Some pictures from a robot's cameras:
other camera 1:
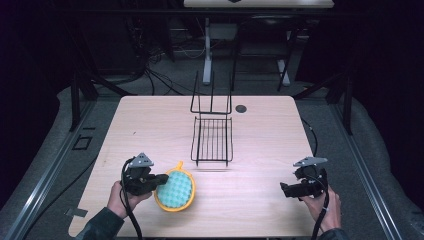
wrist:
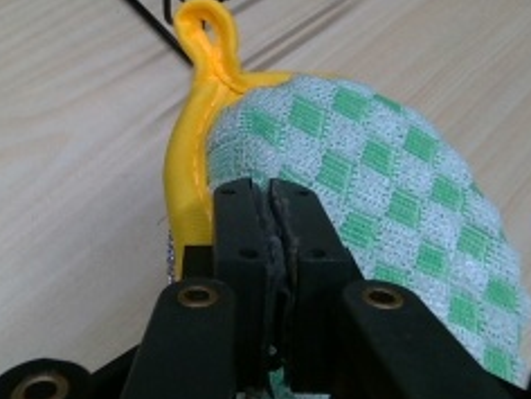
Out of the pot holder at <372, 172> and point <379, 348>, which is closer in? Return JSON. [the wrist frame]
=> {"result": "point <379, 348>"}
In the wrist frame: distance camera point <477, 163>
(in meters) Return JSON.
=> {"result_m": 0.256}
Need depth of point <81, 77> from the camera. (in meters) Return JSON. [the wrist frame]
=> {"result_m": 0.226}
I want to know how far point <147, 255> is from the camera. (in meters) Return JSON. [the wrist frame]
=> {"result_m": 0.198}
